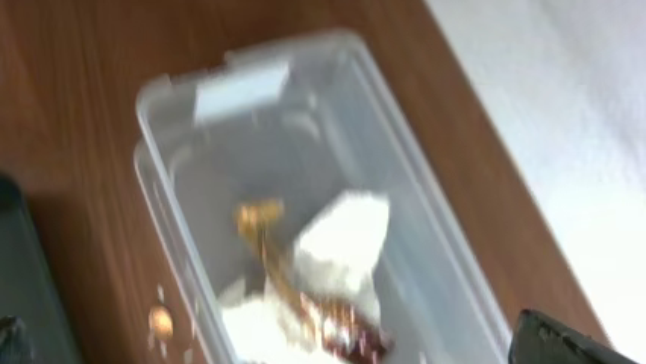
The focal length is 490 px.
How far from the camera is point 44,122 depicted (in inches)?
15.47

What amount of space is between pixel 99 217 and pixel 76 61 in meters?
0.14

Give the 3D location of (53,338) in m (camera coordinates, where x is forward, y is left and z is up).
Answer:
(0.353, 0.201, -0.117)

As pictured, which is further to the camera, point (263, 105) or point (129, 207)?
point (263, 105)

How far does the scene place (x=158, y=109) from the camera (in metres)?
0.35

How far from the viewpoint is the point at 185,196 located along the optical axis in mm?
418

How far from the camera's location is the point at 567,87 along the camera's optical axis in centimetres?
46.0

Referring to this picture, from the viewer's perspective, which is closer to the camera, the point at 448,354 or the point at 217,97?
the point at 217,97

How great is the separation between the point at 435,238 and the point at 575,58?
0.20m

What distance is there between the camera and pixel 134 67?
0.43 m

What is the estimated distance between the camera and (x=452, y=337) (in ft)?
1.42

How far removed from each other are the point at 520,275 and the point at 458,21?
0.895 feet

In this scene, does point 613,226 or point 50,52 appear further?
point 613,226

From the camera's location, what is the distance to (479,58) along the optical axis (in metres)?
0.54

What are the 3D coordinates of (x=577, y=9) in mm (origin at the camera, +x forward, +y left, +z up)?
(427, -212, 145)

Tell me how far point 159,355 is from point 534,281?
0.37 meters

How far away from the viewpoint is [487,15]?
0.51 m

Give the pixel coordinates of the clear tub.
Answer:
(398, 134)
